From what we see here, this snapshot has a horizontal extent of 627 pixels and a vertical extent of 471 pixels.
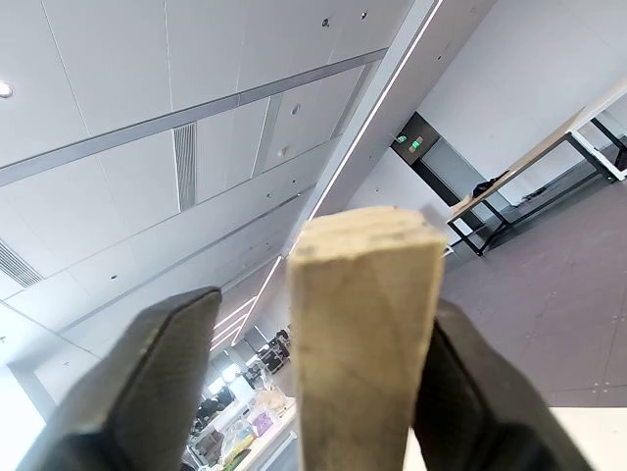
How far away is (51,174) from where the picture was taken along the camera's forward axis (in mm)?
1592

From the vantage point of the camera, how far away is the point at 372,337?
65 millimetres

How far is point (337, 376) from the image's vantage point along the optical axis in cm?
6.9

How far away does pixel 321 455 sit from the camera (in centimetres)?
7.3

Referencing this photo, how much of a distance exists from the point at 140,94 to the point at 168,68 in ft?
0.670

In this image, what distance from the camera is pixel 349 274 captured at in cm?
6.1

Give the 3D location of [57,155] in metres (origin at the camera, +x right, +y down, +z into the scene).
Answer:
(-1.322, -0.516, 1.538)

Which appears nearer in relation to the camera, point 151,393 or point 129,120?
point 151,393

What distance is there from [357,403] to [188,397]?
1.66 inches

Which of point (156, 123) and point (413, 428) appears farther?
point (156, 123)

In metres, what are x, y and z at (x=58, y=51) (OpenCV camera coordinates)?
(-1.060, -0.851, 1.218)

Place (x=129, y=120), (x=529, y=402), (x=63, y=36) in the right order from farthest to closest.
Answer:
(x=129, y=120), (x=63, y=36), (x=529, y=402)

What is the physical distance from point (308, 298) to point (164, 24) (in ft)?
6.208

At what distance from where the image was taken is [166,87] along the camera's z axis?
5.462 ft

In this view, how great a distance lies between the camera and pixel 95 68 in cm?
136.0

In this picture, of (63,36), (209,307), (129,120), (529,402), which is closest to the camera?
(529,402)

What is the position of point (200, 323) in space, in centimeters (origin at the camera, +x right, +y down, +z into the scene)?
(-3.0, 1.9, 8.1)

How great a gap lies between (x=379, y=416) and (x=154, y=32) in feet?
6.257

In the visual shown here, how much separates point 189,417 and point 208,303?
0.096ft

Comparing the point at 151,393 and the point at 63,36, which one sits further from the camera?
the point at 63,36

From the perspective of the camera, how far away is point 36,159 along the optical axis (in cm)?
148.2

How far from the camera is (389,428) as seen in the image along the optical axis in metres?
0.071

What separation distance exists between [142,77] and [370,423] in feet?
6.434
